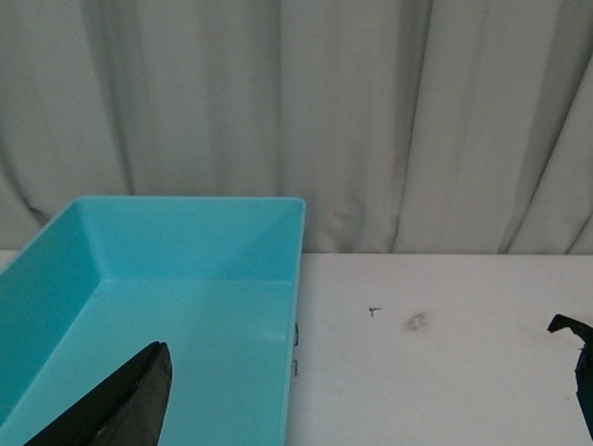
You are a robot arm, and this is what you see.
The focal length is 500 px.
Query: The spot at [328, 89] is how far from the camera?
Result: Depth: 48.3 centimeters.
Query: how far between the spot at [328, 89] and the spot at [461, 291]
Result: Approximately 26.0 centimeters.
Query: Need depth of the spot at [328, 392] from the camera.
Result: 42.0 centimeters from the camera.
Query: Has the spot at [172, 341] got more than 20 centimeters of space between it and the camera? Write 1 for yes and 0 for no.
Result: 1
